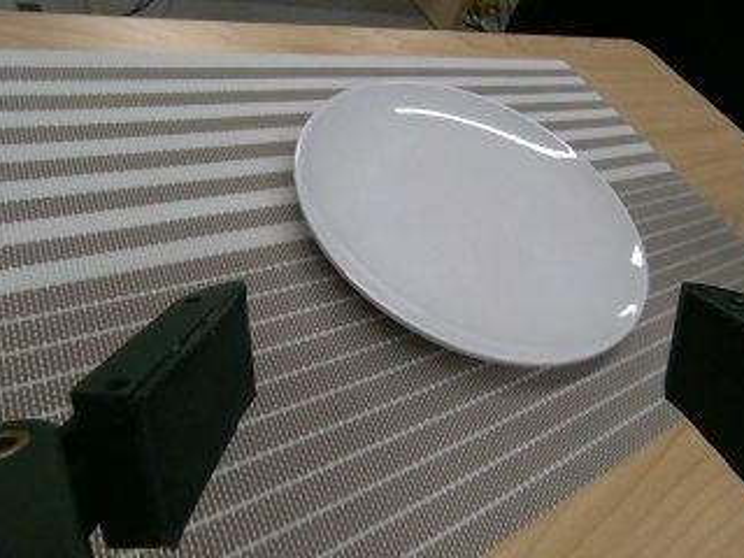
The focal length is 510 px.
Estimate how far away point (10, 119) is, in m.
0.223
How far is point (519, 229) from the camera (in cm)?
28.9
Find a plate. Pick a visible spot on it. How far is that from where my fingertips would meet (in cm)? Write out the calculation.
Where the fingertips would meet: at (459, 312), depth ≈ 11.4 cm
Plate: at (470, 219), depth ≈ 28.1 cm
Forward = object depth - fingertip depth = 28.1 - 11.4 = 16.7 cm
Right of the fingertips ≈ 2.1 cm
Down from the fingertips ≈ -4.1 cm
Total distance = √(forward² + right² + down²) = √(16.7² + 2.1² + (-4.1)²) = 17.3 cm
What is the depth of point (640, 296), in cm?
26.6
